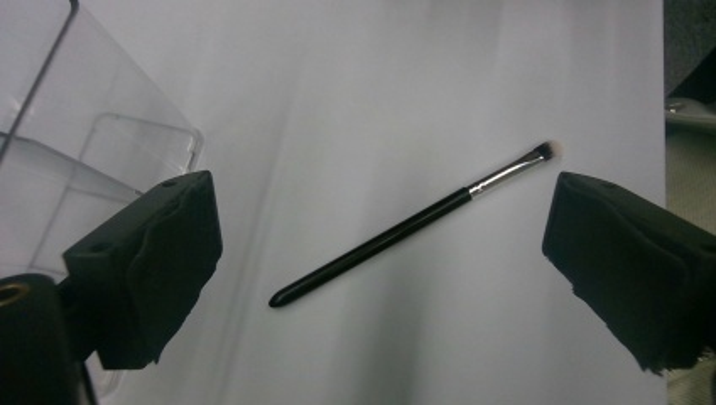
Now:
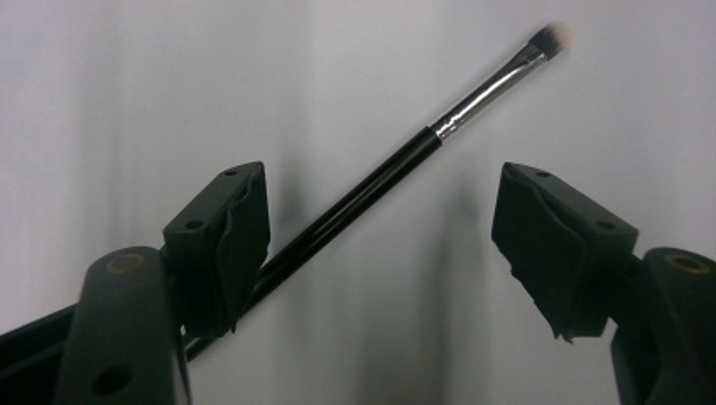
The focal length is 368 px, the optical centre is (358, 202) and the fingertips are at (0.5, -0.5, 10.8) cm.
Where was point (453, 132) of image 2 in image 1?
[480, 193]
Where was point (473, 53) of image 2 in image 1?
[498, 149]
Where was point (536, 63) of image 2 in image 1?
[537, 161]
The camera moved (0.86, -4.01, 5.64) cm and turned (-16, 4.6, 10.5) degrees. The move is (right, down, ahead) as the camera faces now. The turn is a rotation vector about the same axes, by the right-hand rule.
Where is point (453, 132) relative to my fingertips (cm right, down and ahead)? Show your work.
Match in image 1: (480, 193)
Lens distortion: small
Corrected for the turn = (480, 193) rotated by (16, -4.6, -10.5) degrees = (440, 68)
Parallax in y = 68 − 132 = -64 px
Pixels from centre = 68 − 202 = -134 px
Depth = (focal length × move down − pixels from centre × move ahead) ÷ parallax = (368 × (-4.01) − (-134) × 5.64) ÷ (-64) = (-1475.68 − (-755.76)) ÷ (-64) = -719.92 ÷ (-64) = 11.2 cm
Right of the camera = (x − centre x) × depth ÷ focal length = (453 − 358) × 11.2 ÷ 368 = 2.9 cm
Down from the camera = (y − centre y) × depth ÷ focal length = (132 − 202) × 11.2 ÷ 368 = -2.1 cm
From the fingertips = (right, down, depth) − fingertips = (2.9, -2.1, 11.2) − (0.5, -0.5, 10.8) = (2.4, -1.6, 0.4) cm
Between the fingers? maybe
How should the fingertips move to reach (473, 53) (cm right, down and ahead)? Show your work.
Match in image 1: (498, 149)
Lens distortion: small
Corrected for the turn = (498, 149) rotated by (16, -4.6, -10.5) degrees = (454, 16)
Parallax in y = 16 − 53 = -37 px
Pixels from centre = 16 − 202 = -186 px
Depth = (focal length × move down − pixels from centre × move ahead) ÷ parallax = (368 × (-4.01) − (-186) × 5.64) ÷ (-37) = (-1475.68 − (-1049.04)) ÷ (-37) = -426.64 ÷ (-37) = 11.5 cm
Right of the camera = (x − centre x) × depth ÷ focal length = (473 − 358) × 11.5 ÷ 368 = 3.6 cm
Down from the camera = (y − centre y) × depth ÷ focal length = (53 − 202) × 11.5 ÷ 368 = -4.7 cm
From the fingertips = (right, down, depth) − fingertips = (3.6, -4.7, 11.5) − (0.5, -0.5, 10.8) = (3.1, -4.2, 0.7) cm
Between the fingers? no
